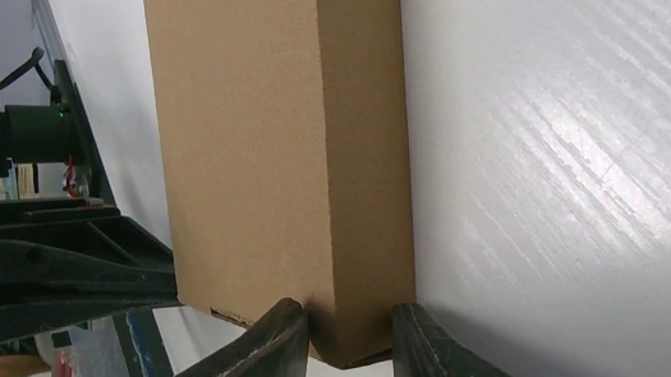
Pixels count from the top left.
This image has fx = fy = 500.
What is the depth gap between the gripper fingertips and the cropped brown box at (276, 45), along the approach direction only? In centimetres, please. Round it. 6 cm
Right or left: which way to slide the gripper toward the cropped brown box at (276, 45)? left
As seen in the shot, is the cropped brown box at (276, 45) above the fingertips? yes
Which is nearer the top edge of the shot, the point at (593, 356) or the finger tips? the finger tips
